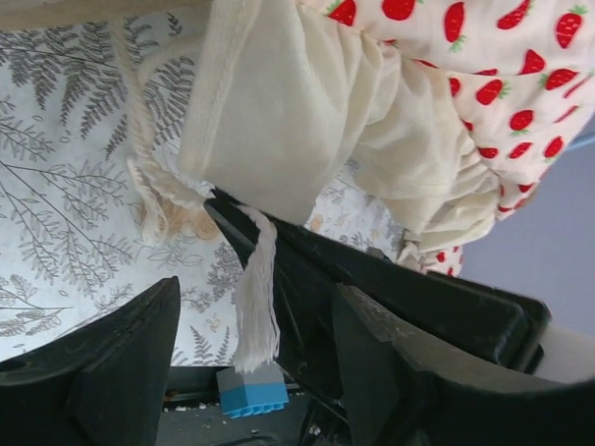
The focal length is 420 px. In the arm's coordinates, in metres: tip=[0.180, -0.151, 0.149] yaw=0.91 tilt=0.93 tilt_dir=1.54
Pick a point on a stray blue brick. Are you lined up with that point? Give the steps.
Stray blue brick: at (252, 393)
Where the gripper would land if lowered straight down: (243, 286)
Gap right in the picture ≈ 0.120 m
Gap up in the picture ≈ -0.195 m
Picture right, in the arm's axes = (cos(yaw), sin(yaw)) = (cos(0.91), sin(0.91)) = (0.614, 0.790)
Picture up, in the arm's axes = (-sin(yaw), cos(yaw)) = (-0.790, 0.614)
Move = gap right × picture right + gap up × picture up = 0.120 × (0.614, 0.790) + (-0.195) × (-0.790, 0.614) = (0.228, -0.025) m
Target = tip + move = (0.180, -0.151) + (0.228, -0.025) = (0.408, -0.176) m
Distance to move = √(0.228² + (-0.025)²) = 0.229 m
Lined up (within 0.02 m)? 0.229 ≥ 0.02, so no
